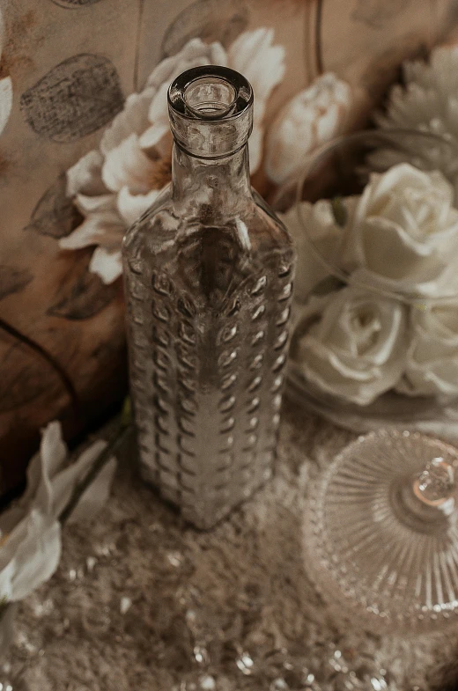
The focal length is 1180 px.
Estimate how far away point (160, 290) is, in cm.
47.1
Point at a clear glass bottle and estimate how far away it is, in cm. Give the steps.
Position in the image: (208, 309)
Endpoints: (204, 527), (211, 66)
Size in pixels = √((211 − 204)² + (527 − 66)²) = 461 px
Real size ≈ 18.6 cm
Depth = focal length × real size ÷ size in pixels = 1180 × 18.6 ÷ 461 = 47.6 cm
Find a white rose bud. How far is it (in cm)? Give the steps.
Position in the image: (351, 344)
Endpoints: (291, 349), (405, 341)
Size in pixels = √((405 − 291)² + (349 − 341)²) = 114 px
Real size ≈ 5.4 cm
Depth = focal length × real size ÷ size in pixels = 1180 × 5.4 ÷ 114 = 55.9 cm
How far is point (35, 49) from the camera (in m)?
0.445
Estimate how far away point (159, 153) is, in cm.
51.4
